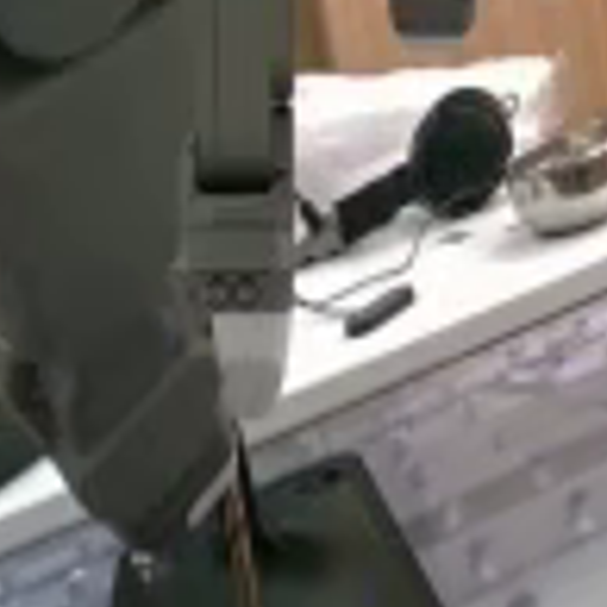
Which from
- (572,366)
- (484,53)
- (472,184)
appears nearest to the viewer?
(572,366)

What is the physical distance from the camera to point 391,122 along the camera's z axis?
982 mm

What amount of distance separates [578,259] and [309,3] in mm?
1989

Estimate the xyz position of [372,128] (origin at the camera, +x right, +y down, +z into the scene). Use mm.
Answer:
(80, -152, 979)

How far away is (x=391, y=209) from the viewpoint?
0.92m

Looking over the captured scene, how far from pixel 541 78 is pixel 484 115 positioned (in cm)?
20.0

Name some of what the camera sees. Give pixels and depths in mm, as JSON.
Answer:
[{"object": "shiny bowl", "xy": [572, 184], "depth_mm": 669}]

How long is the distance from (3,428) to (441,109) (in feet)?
1.64

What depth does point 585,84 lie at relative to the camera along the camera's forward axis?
100.85 inches

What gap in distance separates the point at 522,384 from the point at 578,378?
0.02 meters

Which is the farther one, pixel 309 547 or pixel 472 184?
pixel 472 184

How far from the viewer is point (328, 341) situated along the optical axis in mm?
658

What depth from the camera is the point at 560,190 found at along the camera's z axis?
67.3cm

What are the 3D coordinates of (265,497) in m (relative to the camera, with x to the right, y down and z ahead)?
(-0.010, 0.039, 0.233)

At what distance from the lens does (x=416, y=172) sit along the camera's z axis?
89.1cm

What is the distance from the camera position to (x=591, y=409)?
230 mm

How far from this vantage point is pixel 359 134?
0.98m
